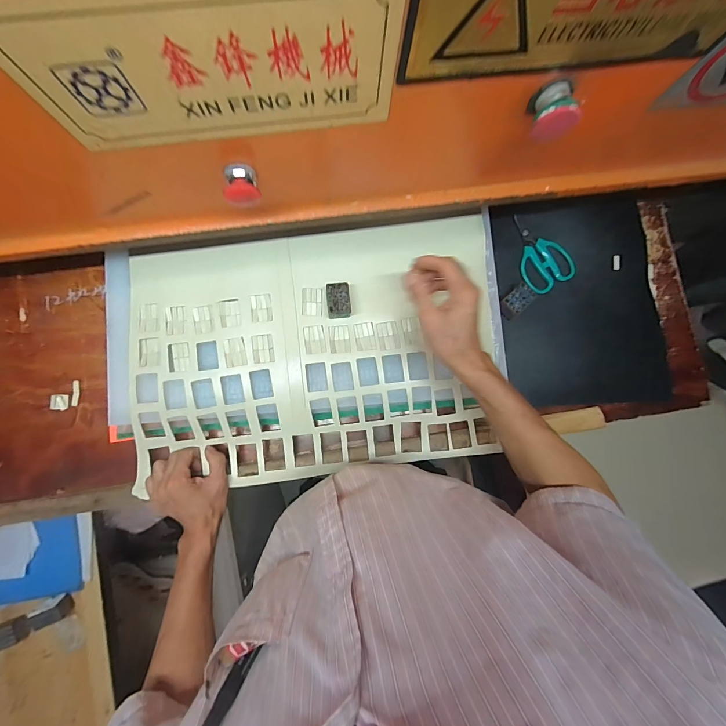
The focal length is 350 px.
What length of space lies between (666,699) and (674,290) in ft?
2.183

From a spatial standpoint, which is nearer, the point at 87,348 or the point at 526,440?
the point at 526,440

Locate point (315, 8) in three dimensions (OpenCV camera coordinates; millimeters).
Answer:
(-30, -227, 222)

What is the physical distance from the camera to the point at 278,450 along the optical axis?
1.824 ft

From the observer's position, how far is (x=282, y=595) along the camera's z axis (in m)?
0.307

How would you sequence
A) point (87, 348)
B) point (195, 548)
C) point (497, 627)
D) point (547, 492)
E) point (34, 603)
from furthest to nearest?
point (34, 603)
point (87, 348)
point (195, 548)
point (547, 492)
point (497, 627)

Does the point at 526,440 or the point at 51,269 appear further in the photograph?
the point at 51,269

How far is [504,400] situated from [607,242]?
430 millimetres

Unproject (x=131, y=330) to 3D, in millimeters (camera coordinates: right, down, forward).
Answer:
(-346, -48, 518)

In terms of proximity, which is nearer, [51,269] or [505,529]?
[505,529]

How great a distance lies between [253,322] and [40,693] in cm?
88.0

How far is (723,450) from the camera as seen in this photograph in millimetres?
1097

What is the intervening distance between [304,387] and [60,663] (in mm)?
795

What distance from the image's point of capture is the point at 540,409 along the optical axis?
0.602 meters

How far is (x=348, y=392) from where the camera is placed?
0.523m

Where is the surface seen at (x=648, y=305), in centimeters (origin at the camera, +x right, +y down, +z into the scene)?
(50.1, -10.1, 60.8)

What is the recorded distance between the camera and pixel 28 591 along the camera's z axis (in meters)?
0.714

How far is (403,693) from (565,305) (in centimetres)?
59.3

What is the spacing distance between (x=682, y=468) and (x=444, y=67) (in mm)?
1609

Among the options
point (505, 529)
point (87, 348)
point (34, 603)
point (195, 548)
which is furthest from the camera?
point (34, 603)

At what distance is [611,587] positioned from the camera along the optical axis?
253 millimetres

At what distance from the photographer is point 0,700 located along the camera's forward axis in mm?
698

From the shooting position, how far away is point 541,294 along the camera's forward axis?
0.600 meters
